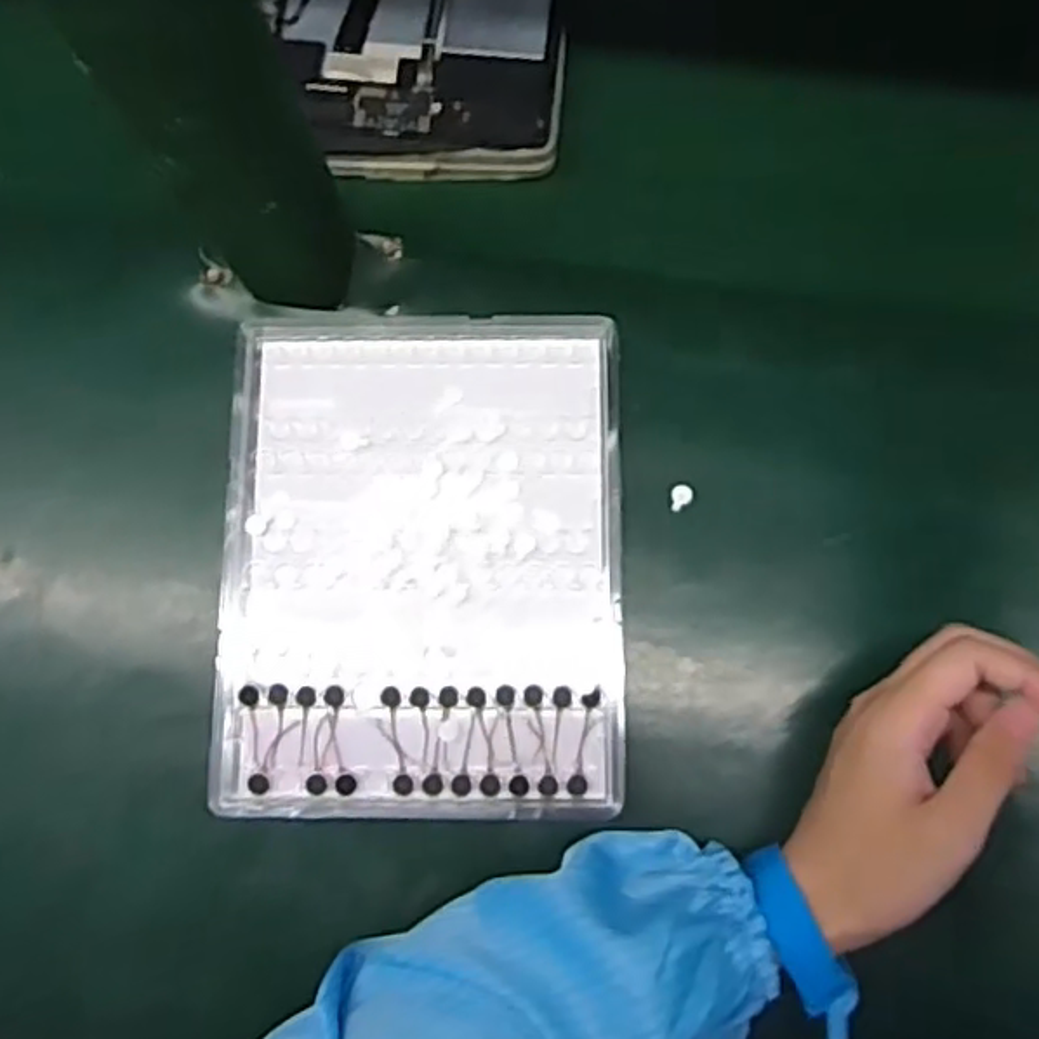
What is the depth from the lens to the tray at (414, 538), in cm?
43.0
